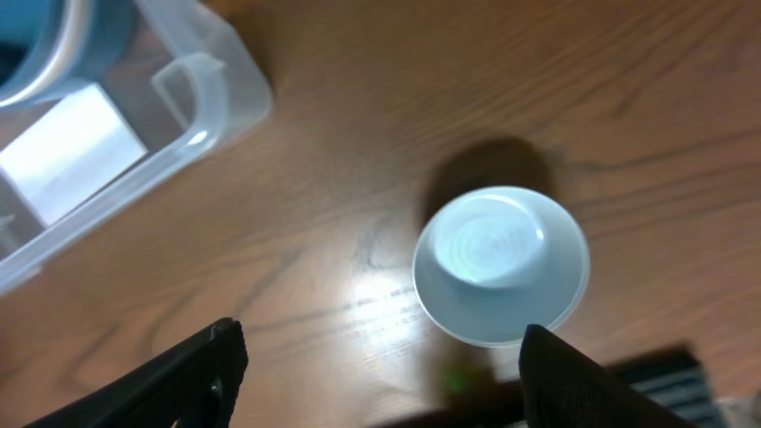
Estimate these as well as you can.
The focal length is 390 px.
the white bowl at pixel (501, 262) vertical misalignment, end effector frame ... down 9.4 cm
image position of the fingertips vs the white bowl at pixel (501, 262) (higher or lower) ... lower
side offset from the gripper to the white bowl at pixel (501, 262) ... right 9.9 cm
